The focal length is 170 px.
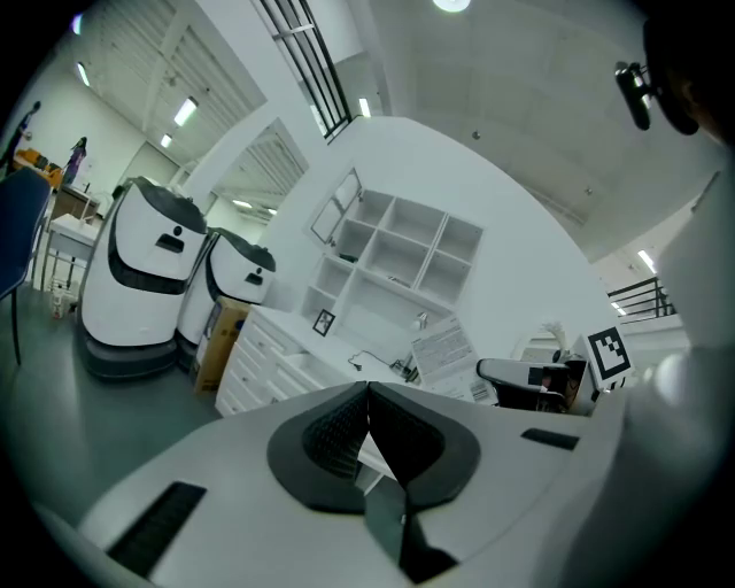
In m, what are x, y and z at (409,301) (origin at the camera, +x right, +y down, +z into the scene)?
(0.310, 0.045, 1.237)

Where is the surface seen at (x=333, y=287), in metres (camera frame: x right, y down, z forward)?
(-0.268, -0.062, 1.389)

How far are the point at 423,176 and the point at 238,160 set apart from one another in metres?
3.606

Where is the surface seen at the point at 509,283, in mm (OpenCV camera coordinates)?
(1094, -94, 1112)

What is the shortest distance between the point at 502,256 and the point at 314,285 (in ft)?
4.874

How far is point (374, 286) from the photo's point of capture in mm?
1323

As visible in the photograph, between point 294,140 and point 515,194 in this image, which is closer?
point 515,194

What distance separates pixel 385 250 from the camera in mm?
1354

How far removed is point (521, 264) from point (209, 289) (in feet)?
7.586

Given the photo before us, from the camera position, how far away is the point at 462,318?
1.145 meters

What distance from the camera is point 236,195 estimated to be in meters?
4.128

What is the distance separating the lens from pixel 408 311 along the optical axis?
4.010ft

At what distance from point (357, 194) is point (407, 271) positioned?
0.706 metres

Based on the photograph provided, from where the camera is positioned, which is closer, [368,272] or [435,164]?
[368,272]

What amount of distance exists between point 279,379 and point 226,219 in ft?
22.160

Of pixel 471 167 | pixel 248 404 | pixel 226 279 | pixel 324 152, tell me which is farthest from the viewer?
pixel 324 152

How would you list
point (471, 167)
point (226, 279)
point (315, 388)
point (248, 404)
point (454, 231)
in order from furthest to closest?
point (471, 167)
point (454, 231)
point (226, 279)
point (248, 404)
point (315, 388)

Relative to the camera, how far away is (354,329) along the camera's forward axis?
50.72 inches

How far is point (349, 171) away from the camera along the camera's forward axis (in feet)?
3.388

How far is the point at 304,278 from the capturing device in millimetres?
1499

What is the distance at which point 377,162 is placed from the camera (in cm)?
164.5

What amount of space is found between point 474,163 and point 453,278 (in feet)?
4.555

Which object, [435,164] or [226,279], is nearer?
[226,279]
